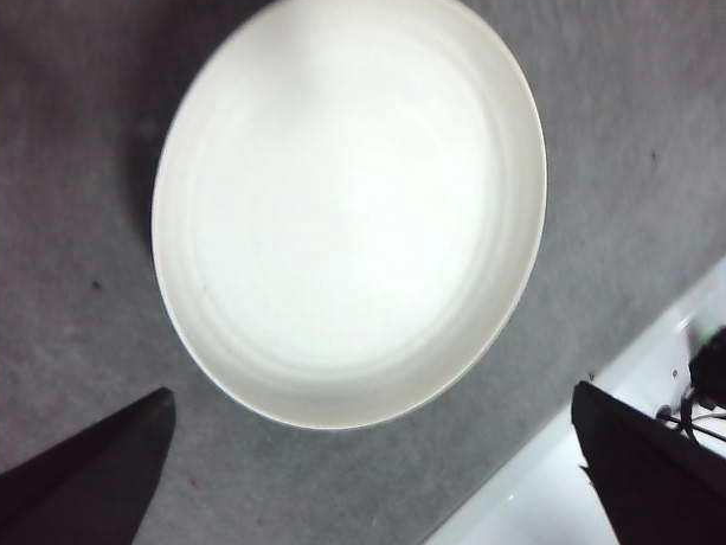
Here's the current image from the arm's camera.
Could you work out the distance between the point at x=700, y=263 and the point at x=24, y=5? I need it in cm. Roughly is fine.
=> about 46 cm
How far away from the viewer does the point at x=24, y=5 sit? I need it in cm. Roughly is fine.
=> about 20 cm
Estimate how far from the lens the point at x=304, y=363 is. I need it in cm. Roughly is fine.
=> about 28 cm
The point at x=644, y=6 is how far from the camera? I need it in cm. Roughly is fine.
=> about 33 cm
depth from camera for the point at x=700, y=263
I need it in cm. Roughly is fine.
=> about 42 cm
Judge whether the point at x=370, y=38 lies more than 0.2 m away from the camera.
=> yes
